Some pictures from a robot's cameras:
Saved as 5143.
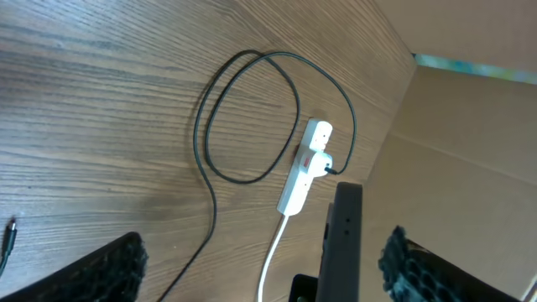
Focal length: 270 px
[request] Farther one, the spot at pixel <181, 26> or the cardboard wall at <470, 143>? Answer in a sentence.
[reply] Ranking the spot at pixel <181, 26> and the cardboard wall at <470, 143> by depth, the farther comes out as the cardboard wall at <470, 143>.
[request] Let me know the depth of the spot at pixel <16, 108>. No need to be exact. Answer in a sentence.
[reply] From the lens, the spot at pixel <16, 108> is about 0.24 metres away.
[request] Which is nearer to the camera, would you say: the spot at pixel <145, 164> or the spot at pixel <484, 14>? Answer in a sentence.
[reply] Between the spot at pixel <145, 164> and the spot at pixel <484, 14>, the one closer to the camera is the spot at pixel <145, 164>.
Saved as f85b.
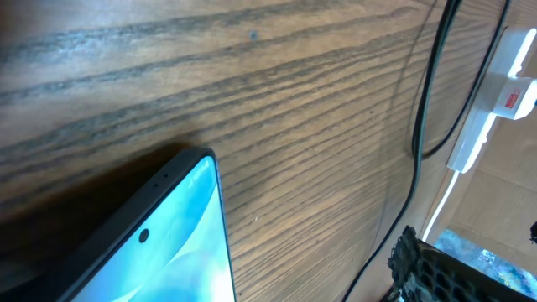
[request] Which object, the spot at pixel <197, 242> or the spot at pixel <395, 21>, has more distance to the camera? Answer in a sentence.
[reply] Given the spot at pixel <197, 242> and the spot at pixel <395, 21>, the farther one from the lens is the spot at pixel <395, 21>.
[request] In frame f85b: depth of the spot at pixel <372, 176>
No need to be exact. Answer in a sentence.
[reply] The spot at pixel <372, 176> lies at roughly 0.23 metres from the camera.
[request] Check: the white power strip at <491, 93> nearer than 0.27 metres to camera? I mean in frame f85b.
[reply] No.
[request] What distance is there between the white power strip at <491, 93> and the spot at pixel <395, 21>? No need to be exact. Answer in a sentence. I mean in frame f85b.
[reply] The estimated distance from the spot at pixel <395, 21> to the white power strip at <491, 93> is 0.30 metres.
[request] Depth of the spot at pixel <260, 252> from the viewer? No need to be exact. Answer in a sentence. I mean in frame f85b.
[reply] From where the picture was taken, the spot at pixel <260, 252> is about 0.16 metres away.
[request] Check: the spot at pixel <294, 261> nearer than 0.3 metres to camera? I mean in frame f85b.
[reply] Yes.
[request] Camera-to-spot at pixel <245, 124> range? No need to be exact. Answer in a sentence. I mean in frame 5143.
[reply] From where the picture was taken, the spot at pixel <245, 124> is about 0.43 metres away.
